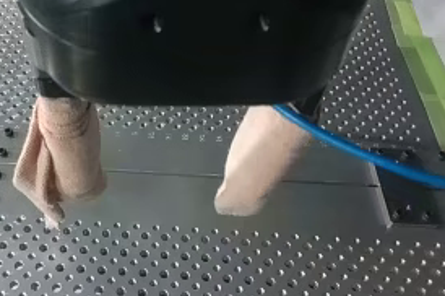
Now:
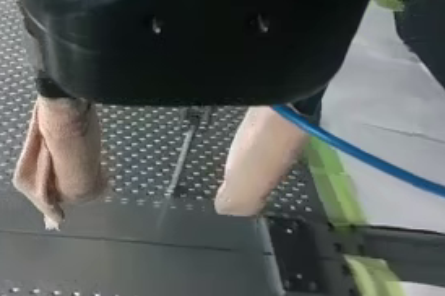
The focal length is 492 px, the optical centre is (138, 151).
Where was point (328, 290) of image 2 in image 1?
[442, 221]
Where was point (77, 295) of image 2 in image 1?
[176, 229]
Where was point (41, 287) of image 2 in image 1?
[142, 221]
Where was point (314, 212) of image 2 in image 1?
[425, 141]
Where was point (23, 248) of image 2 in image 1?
[122, 186]
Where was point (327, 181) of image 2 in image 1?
[439, 108]
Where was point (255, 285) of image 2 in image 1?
[360, 218]
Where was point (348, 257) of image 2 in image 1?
out of view
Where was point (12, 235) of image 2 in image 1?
[111, 174]
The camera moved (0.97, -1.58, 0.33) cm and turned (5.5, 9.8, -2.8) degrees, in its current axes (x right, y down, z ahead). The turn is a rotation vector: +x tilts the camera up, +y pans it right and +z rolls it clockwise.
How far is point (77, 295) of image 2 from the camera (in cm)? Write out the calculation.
Same point in image 1: (176, 229)
Lens distortion: small
With the camera's turn undone = (176, 229) rotated by (-5.5, -9.8, 2.8) degrees = (86, 278)
Disparity in y = 278 - 295 = -17 px
Pixels from centre = 278 - 151 = 127 px
Depth = (focal length · move down - pixels from centre · move ahead) / disparity = (492 · (-1.58) - 127 · 0.33) / (-17) = (-777.36 - 41.91) / (-17) = -819.27 / (-17) = 48.2 cm
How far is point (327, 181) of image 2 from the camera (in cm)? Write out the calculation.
Same point in image 1: (439, 108)
Lens distortion: small
With the camera's turn undone = (439, 108) rotated by (-5.5, -9.8, 2.8) degrees = (333, 169)
Disparity in y = 169 - 181 = -12 px
Pixels from centre = 169 - 151 = 18 px
Depth = (focal length · move down - pixels from centre · move ahead) / disparity = (492 · (-1.58) - 18 · 0.33) / (-12) = (-777.36 - 5.94) / (-12) = -783.3 / (-12) = 65.3 cm
